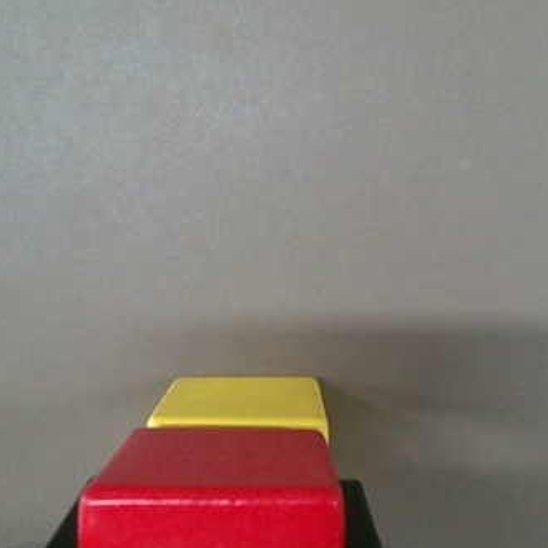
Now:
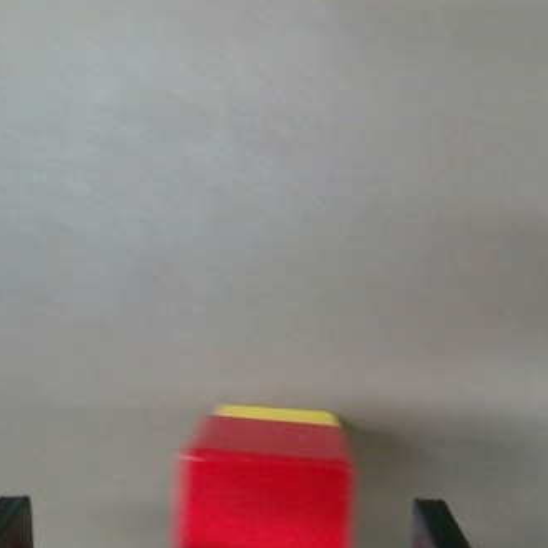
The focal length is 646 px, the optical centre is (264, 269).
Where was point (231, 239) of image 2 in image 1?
[172, 167]
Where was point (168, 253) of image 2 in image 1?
[92, 190]
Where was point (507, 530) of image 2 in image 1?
[539, 503]
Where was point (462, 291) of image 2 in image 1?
[472, 213]
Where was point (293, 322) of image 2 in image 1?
[259, 268]
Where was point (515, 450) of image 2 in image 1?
[546, 407]
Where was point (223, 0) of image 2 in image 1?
out of view
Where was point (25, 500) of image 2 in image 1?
on the gripper
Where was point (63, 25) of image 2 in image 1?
out of view
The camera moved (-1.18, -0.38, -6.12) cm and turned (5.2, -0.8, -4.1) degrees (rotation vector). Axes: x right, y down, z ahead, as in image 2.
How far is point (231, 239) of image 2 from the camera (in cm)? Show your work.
Match in image 1: (172, 167)
Lens distortion: small
With the camera's turn undone = (172, 167) rotated by (-5.2, 0.8, 4.1) degrees = (187, 221)
Disparity in x = 187 - 231 = -44 px
Pixels from centre = 187 - 264 = -77 px
Depth = (focal length * move right - pixels from centre * move ahead) / disparity = (646 * (-1.18) - (-77) * (-6.12)) / (-44) = (-762.28 - 471.24) / (-44) = -1233.52 / (-44) = 28.0 cm
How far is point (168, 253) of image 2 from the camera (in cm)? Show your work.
Match in image 1: (92, 190)
Lens distortion: small
With the camera's turn undone = (92, 190) rotated by (-5.2, 0.8, 4.1) degrees = (107, 238)
Disparity in x = 107 - 168 = -61 px
Pixels from centre = 107 - 264 = -157 px
Depth = (focal length * move right - pixels from centre * move ahead) / disparity = (646 * (-1.18) - (-157) * (-6.12)) / (-61) = (-762.28 - 960.84) / (-61) = -1723.12 / (-61) = 28.2 cm
